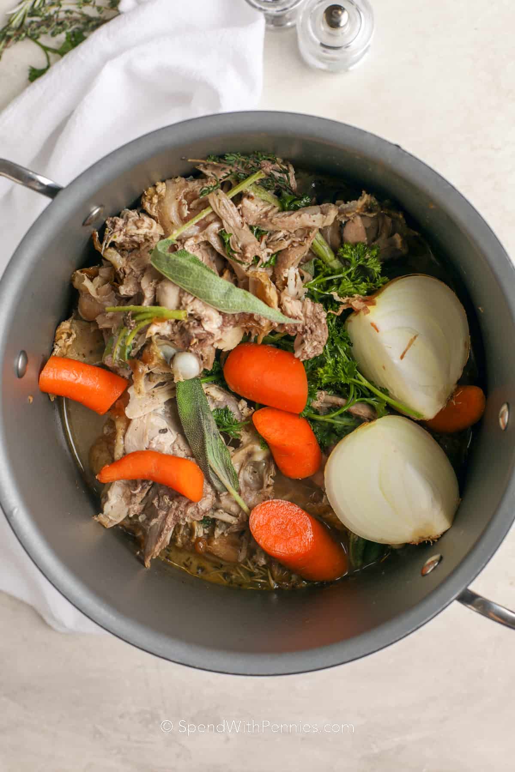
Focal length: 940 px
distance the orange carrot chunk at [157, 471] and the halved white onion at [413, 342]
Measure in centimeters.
16.7 centimeters.
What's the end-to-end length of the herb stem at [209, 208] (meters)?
0.065 meters.
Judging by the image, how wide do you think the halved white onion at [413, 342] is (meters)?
0.068 meters.
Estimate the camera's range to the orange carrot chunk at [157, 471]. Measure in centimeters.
54.7 centimeters.
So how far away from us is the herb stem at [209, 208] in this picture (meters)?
0.520 meters.
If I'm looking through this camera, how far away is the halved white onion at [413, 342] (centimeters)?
54.4 centimeters.
